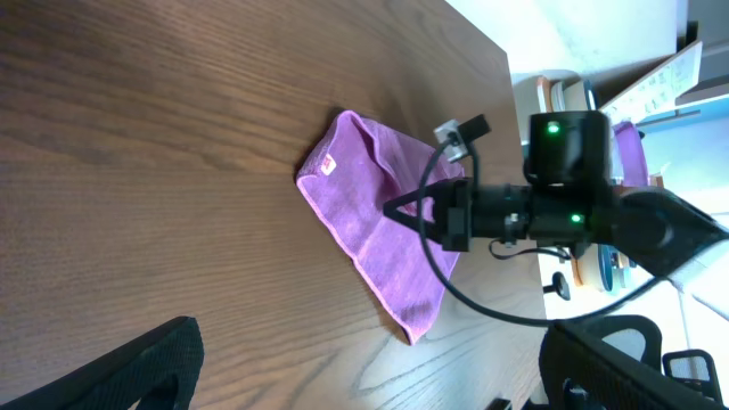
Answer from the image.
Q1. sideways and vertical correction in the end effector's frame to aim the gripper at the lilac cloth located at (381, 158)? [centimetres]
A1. right: 1.7 centimetres; down: 7.8 centimetres

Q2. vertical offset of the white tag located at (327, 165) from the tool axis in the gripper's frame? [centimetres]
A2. down: 6.1 centimetres

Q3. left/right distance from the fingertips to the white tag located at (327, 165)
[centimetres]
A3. left: 4.1 centimetres

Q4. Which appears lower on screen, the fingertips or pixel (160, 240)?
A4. the fingertips

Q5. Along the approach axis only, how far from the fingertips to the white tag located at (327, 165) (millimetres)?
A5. 294 millimetres

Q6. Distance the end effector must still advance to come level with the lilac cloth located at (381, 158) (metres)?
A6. 0.365 metres

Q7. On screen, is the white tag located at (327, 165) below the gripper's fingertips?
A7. no

